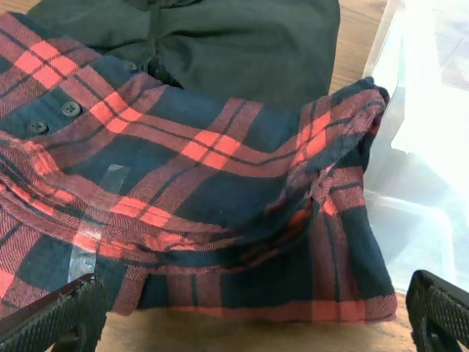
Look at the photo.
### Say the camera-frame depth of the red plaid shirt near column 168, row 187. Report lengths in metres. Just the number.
0.187

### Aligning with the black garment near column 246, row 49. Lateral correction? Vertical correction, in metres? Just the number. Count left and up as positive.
[0.003, 0.051]

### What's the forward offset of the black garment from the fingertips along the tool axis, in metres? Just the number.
0.214

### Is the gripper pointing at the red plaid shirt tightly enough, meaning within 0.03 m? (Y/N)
N

